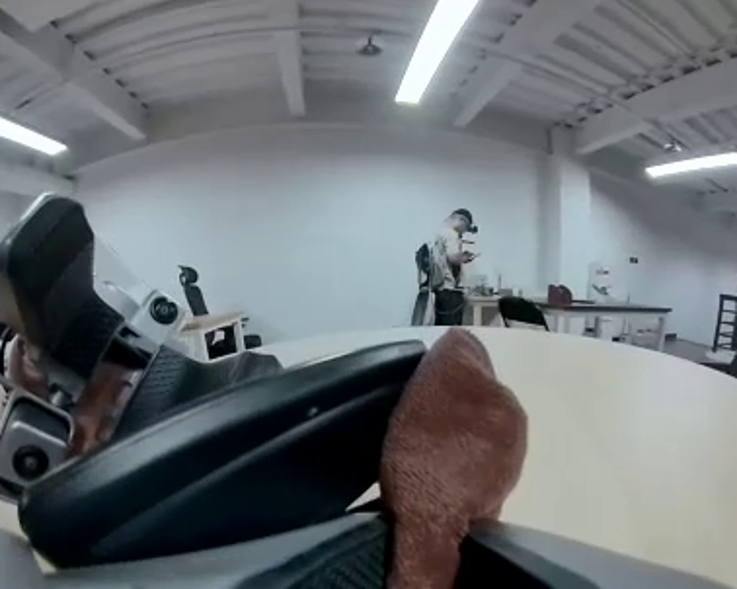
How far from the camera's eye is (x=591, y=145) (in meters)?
3.05

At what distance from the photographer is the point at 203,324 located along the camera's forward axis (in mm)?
1758

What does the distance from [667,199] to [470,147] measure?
376.7cm

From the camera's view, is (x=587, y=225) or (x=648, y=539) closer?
(x=648, y=539)

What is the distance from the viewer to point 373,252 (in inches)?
132.40

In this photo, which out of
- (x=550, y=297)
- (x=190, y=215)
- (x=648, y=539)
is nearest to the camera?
(x=648, y=539)

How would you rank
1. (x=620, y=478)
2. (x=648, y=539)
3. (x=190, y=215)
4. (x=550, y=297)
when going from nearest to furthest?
1. (x=648, y=539)
2. (x=620, y=478)
3. (x=550, y=297)
4. (x=190, y=215)

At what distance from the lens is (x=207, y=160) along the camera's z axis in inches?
124.00

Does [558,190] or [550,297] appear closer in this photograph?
[550,297]

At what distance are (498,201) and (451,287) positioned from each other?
1.62 m

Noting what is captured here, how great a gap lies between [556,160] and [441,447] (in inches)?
174.66

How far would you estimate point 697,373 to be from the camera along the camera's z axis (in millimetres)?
309

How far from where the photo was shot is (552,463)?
0.692ft

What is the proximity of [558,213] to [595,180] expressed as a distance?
977mm

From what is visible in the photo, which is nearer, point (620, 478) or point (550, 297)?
point (620, 478)

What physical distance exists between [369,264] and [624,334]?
395.6 cm

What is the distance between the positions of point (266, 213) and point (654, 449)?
3.50 meters

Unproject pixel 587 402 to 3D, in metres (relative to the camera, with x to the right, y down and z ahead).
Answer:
(0.288, 0.131, 0.303)

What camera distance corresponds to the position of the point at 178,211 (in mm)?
3134

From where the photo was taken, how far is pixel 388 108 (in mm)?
3295

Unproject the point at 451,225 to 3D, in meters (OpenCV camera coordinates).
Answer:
(0.753, -0.669, 2.749)

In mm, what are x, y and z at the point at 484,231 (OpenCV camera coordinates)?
(1377, -818, 3489)

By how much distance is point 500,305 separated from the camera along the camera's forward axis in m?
2.06
